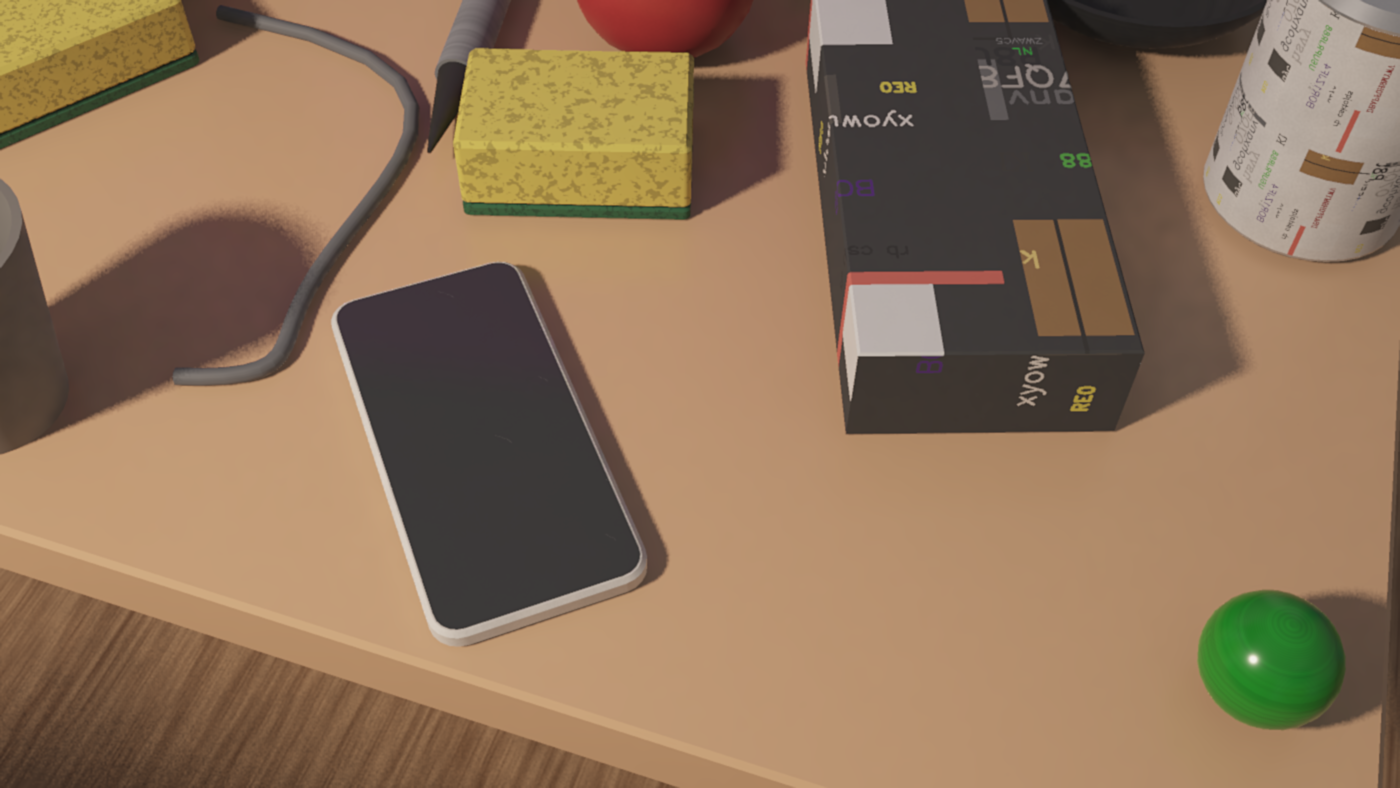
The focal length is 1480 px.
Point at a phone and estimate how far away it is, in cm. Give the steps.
Position in the image: (485, 454)
Endpoints: (382, 481), (585, 414)
Span in pixels = √((585 - 382)² + (481 - 414)²) = 214 px
Real span ≈ 6.9 cm
Depth = focal length · real span / span in pixels = 1480 · 6.9 / 214 = 47.7 cm
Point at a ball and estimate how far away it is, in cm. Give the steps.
Position in the image: (1271, 659)
Endpoints: (1271, 590), (1271, 729)
Span in pixels = 729 - 590 = 139 px
Real span ≈ 3.8 cm
Depth = focal length · real span / span in pixels = 1480 · 3.8 / 139 = 40.5 cm
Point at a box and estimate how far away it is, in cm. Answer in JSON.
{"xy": [963, 223], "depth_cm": 50.0}
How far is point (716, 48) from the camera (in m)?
0.623
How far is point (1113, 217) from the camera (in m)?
0.563
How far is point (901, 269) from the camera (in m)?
0.486
